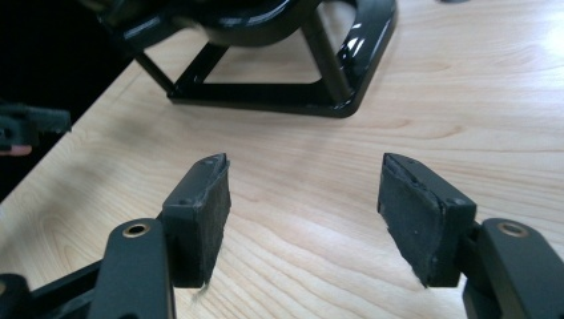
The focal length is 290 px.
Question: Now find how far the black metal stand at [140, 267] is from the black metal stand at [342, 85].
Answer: 19 centimeters

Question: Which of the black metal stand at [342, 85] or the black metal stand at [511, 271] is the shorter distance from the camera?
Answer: the black metal stand at [511, 271]

